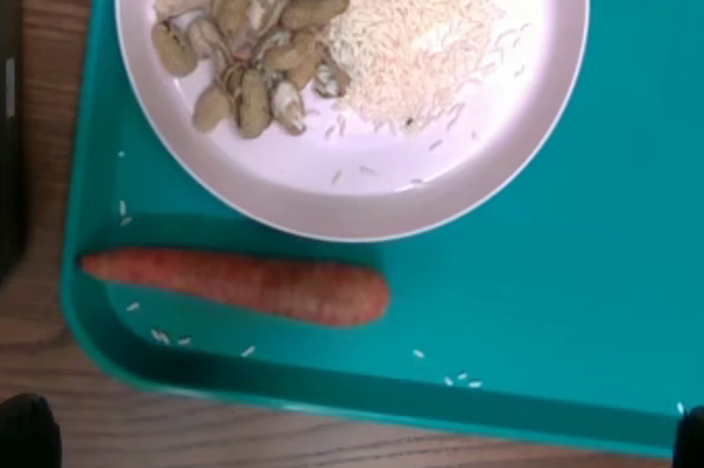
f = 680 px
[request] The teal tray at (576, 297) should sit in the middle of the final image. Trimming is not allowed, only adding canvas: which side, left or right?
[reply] right
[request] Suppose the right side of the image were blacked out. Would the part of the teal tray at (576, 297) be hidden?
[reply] yes
